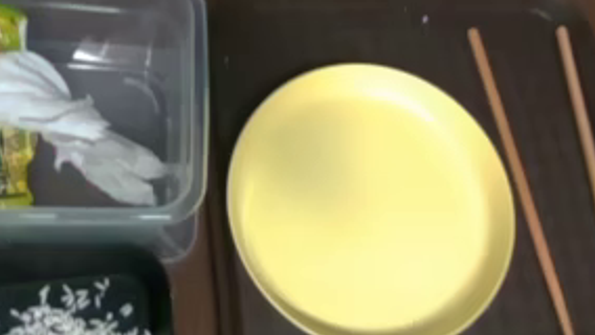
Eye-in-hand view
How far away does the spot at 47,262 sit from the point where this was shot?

~14.7 in

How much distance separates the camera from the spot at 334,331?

~15.7 in

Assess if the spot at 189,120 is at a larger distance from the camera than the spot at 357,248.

Nope

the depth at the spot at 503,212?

~17.3 in

